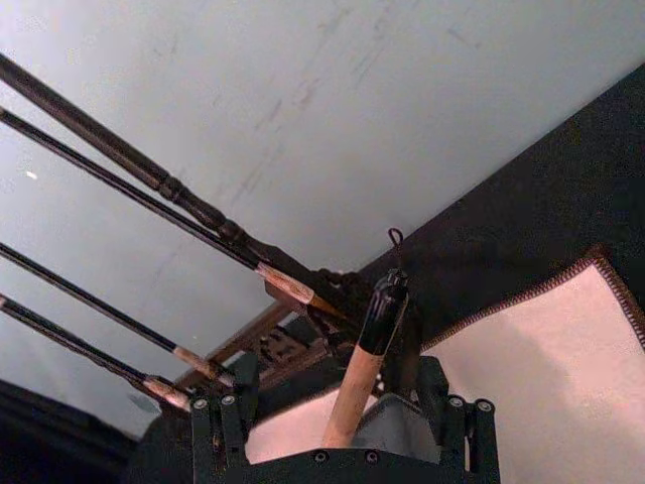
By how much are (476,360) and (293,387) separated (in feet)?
0.71

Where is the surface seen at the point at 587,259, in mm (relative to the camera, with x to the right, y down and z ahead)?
(144, 9, 212)

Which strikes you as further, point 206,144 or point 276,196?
point 276,196

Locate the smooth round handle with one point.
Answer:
(355, 378)

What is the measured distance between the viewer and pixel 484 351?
0.24 m

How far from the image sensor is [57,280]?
291 millimetres

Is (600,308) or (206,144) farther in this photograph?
(206,144)

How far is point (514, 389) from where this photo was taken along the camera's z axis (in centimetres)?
20.7

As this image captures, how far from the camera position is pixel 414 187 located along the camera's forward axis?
38.0 centimetres

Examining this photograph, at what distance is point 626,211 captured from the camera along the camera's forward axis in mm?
216

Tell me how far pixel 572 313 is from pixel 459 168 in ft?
0.61

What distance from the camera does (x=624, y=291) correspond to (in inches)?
7.46

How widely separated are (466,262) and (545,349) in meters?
0.10

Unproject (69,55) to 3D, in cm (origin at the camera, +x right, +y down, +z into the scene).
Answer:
(-22.7, -16.8, 35.5)

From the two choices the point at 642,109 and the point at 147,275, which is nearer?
the point at 642,109

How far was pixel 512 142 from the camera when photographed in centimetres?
33.4

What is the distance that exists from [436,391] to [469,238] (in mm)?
197

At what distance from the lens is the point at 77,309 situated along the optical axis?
25.12 inches
